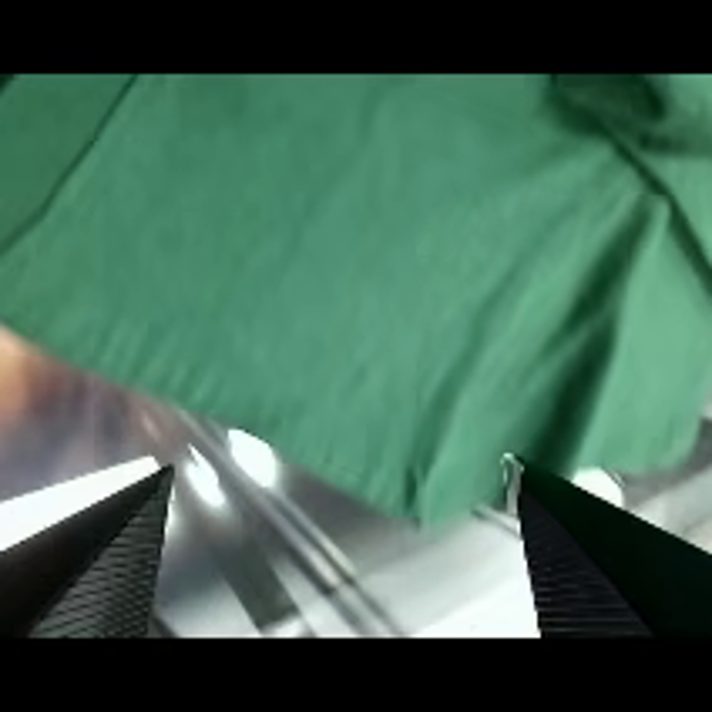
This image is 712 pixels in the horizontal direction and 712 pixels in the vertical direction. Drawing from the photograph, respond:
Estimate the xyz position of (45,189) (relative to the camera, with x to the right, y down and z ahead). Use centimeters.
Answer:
(-5.9, -3.1, 15.1)

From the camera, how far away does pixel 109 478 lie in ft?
0.67

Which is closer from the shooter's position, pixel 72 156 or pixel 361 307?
pixel 72 156

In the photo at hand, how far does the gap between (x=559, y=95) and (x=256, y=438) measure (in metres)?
0.12

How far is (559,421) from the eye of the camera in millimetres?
297

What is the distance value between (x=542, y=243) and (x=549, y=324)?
33 mm

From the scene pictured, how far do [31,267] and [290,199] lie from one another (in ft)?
0.20

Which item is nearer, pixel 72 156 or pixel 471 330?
pixel 72 156

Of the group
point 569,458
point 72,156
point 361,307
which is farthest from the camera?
point 569,458

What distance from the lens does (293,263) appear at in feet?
0.64

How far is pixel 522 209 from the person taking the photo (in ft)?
0.78

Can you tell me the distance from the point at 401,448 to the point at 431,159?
0.304 ft

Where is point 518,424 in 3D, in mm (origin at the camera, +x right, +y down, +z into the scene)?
(58, 25, 289)

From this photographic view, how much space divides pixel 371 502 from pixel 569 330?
9.1 cm

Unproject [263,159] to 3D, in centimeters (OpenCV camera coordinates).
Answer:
(-2.0, -4.3, 17.7)

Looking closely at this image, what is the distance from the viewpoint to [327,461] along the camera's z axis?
9.34 inches

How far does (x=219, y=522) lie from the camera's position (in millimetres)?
239

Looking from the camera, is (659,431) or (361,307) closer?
(361,307)

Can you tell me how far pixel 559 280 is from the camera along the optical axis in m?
0.27

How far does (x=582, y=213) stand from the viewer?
256mm

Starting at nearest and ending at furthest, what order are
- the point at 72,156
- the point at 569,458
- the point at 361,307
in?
the point at 72,156 → the point at 361,307 → the point at 569,458

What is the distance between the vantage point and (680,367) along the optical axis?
0.35 m

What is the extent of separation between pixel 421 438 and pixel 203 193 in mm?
119
